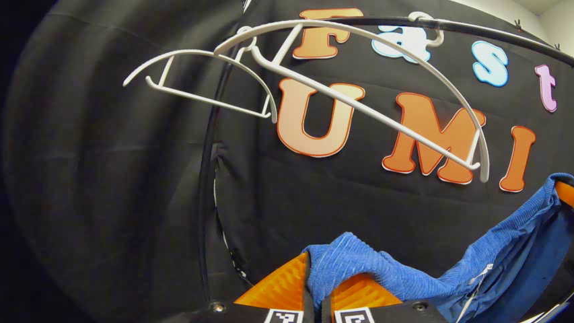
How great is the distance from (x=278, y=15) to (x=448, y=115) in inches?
33.05

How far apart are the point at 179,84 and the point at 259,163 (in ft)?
1.498

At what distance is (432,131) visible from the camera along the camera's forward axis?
57.8cm

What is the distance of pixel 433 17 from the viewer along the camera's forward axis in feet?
1.752

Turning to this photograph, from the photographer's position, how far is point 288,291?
9.2 centimetres

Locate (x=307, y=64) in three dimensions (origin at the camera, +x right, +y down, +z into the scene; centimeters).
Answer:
(6.8, -40.8, 72.7)

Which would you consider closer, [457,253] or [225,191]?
[457,253]

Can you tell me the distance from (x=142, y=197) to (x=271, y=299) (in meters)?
0.688

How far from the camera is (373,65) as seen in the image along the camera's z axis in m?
0.642

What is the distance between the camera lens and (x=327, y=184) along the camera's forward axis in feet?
2.382

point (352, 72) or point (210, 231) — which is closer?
point (352, 72)

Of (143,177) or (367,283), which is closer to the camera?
(367,283)

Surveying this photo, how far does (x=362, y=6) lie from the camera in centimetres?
62.8

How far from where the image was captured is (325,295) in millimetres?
88

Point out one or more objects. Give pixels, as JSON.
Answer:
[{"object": "blue garment", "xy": [490, 259]}, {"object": "dark curved rail", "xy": [495, 35]}]

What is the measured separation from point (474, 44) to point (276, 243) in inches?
48.71

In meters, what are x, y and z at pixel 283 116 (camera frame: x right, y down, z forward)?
(-0.015, -0.185, 0.775)

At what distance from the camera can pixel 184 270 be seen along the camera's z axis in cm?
72.3
